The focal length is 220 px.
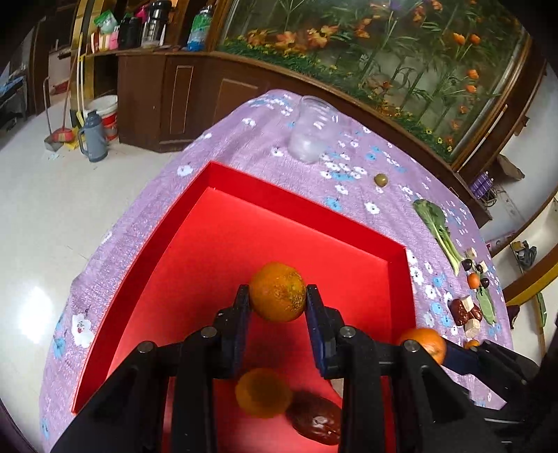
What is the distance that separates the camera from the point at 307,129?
0.27 m

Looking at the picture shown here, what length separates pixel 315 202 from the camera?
0.21 metres

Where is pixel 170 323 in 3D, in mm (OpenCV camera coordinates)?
(-75, 63, 127)

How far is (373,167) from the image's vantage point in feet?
1.31

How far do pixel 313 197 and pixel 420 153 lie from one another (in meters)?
1.33

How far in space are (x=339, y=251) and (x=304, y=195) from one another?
85 millimetres

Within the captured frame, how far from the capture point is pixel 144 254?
12.4 centimetres

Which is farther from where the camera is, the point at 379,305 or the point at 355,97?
the point at 355,97

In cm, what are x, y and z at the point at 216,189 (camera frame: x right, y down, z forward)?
(-6.5, -4.7, 21.4)

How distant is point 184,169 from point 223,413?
23.0 cm

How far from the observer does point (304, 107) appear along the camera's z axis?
248 millimetres

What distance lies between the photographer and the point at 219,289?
15.7cm

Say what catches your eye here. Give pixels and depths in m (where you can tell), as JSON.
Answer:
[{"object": "red tray", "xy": [244, 223], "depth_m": 0.202}, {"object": "clear jar", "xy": [311, 131]}, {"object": "purple table", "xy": [244, 139], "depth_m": 0.281}, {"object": "brown date", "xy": [316, 422]}]

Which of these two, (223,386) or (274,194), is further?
(274,194)

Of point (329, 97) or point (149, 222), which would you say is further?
point (329, 97)

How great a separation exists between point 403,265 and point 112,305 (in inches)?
10.50

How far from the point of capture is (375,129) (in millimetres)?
1085

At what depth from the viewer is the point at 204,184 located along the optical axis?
198 mm
